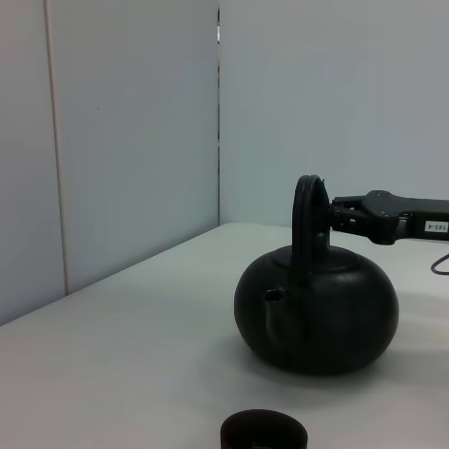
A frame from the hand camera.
the teapot @ (318, 308) / the spout @ (283, 319) distance (mm): 26
the spout @ (283, 319) grasp width (mm): 25
the spout @ (283, 319) max extent (mm): 43
